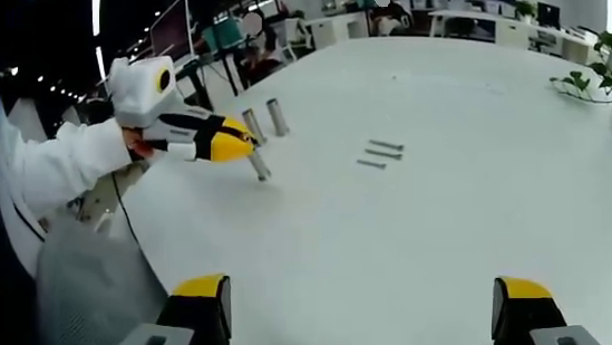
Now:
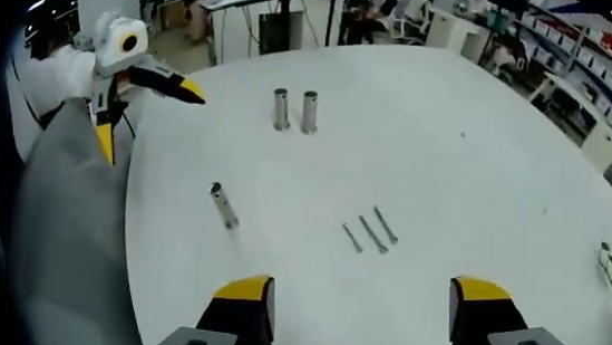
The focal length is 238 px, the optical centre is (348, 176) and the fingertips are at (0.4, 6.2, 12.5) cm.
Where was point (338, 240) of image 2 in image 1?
[361, 168]
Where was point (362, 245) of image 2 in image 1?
[381, 162]
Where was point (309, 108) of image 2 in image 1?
[276, 113]
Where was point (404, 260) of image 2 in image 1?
[417, 155]
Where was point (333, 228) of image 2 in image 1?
[352, 165]
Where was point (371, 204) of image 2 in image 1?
[367, 140]
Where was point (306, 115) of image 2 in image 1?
[276, 121]
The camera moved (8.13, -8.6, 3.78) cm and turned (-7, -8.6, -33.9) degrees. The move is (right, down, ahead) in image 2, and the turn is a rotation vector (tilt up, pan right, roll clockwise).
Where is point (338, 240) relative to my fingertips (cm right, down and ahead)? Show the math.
In image 1: (361, 168)
Lens distortion: small
With the camera's turn undone = (361, 168) rotated by (7, 8.6, 33.9) degrees = (407, 159)
Parallax in y = 159 - 240 = -81 px
Pixels from centre = 159 - 176 = -17 px
Depth = (focal length × move down - pixels from centre × move ahead) / parallax = (238 × (-8.6) - (-17) × 3.78) / (-81) = (-2046.8 - (-64.26)) / (-81) = -1982.54 / (-81) = 24.5 cm
Right of the camera ≈ -1.1 cm
Down from the camera ≈ 6.8 cm
From the fingertips = (right, down, depth) - fingertips = (-1.1, 6.8, 24.5) - (0.4, 6.2, 12.5) = (-1.5, 0.6, 12.0) cm
If I closed now, would that point be between the fingertips? no
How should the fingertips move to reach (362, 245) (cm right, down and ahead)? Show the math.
In image 1: (381, 162)
Lens distortion: small
With the camera's turn undone = (381, 162) rotated by (7, 8.6, 33.9) degrees = (428, 166)
Parallax in y = 166 - 245 = -79 px
Pixels from centre = 166 - 176 = -10 px
Depth = (focal length × move down - pixels from centre × move ahead) / parallax = (238 × (-8.6) - (-10) × 3.78) / (-79) = (-2046.8 - (-37.8)) / (-79) = -2009 / (-79) = 25.4 cm
Right of the camera ≈ 1.6 cm
Down from the camera ≈ 7.6 cm
From the fingertips = (right, down, depth) - fingertips = (1.6, 7.6, 25.4) - (0.4, 6.2, 12.5) = (1.2, 1.4, 12.9) cm
If I closed now, would that point be between the fingertips? no
